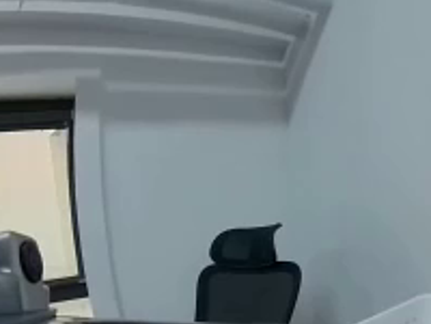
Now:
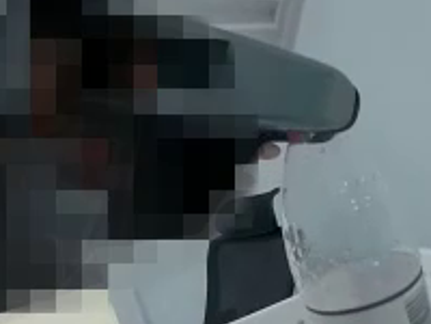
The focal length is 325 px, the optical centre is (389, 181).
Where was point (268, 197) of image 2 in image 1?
[267, 231]
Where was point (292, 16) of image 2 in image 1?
[302, 58]
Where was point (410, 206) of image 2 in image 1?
[404, 250]
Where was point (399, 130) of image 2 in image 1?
[400, 179]
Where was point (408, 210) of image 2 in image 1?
[402, 254]
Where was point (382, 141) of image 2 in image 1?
[382, 187]
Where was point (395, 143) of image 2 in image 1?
[395, 190]
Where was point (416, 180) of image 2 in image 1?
[413, 226]
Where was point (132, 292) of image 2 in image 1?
[117, 312]
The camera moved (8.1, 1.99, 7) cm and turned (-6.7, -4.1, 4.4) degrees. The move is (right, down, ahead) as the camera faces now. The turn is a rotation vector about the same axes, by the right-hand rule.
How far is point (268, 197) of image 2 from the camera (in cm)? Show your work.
In image 1: (267, 231)
Lens distortion: too large to triangulate
Depth by eye ≈ 106.4 cm
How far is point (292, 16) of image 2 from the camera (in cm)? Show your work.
In image 1: (302, 58)
Lens distortion: too large to triangulate
Depth by eye ≈ 137.4 cm
